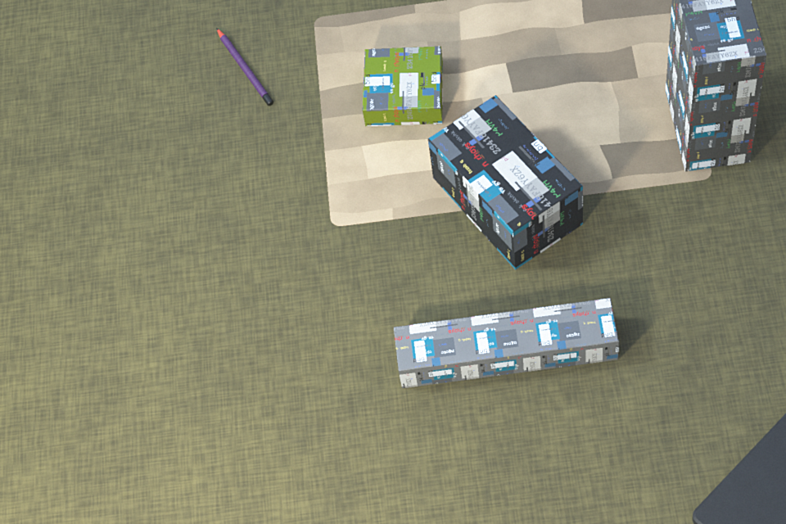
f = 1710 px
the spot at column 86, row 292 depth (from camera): 1.60m
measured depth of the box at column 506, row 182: 1.54m
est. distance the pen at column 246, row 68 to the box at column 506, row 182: 0.32m
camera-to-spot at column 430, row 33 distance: 1.72m
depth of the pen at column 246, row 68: 1.71m
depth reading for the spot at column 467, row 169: 1.55m
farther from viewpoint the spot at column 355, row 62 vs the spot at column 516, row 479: the spot at column 355, row 62
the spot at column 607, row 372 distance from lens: 1.51m
